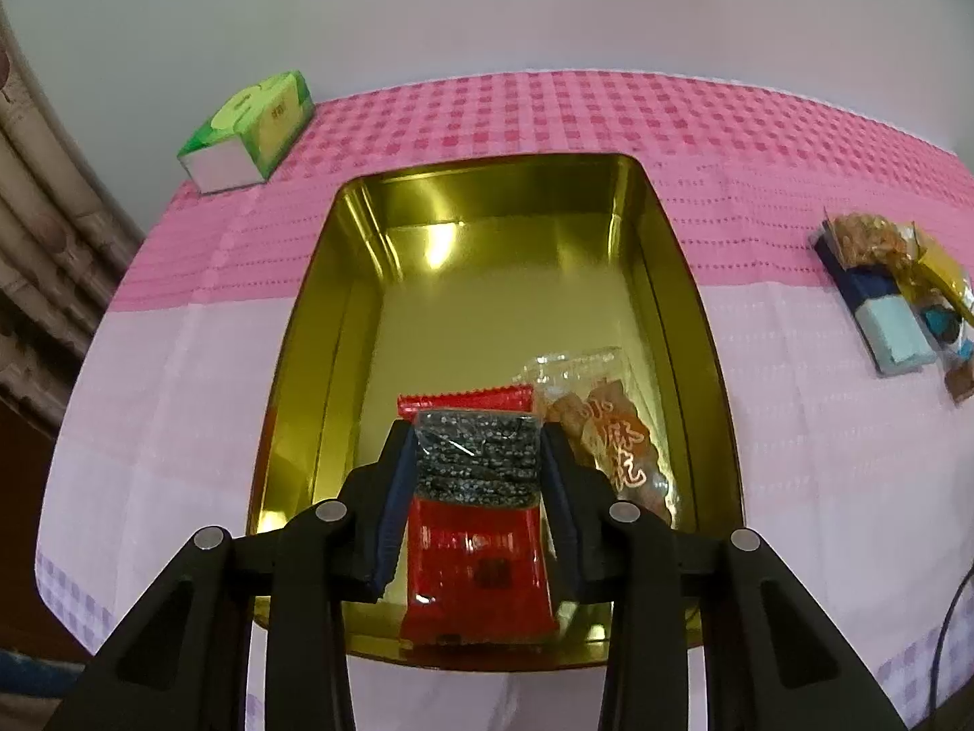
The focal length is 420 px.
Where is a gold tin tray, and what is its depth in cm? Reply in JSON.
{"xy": [452, 273], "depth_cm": 23.5}
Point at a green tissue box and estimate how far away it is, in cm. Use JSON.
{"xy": [253, 130], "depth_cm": 30.3}
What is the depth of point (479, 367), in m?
0.200
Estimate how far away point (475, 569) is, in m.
0.139
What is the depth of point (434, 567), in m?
0.141
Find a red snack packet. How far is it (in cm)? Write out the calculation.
Pixel: (512, 398)
Endpoints: (397, 408), (532, 397)
Size in the image = sqrt((532 - 397)**2 + (408 - 397)**2) = 135 px
True size ~ 6.1 cm
Depth = focal length * true size / size in the image = 420 * 6.1 / 135 = 19.0 cm
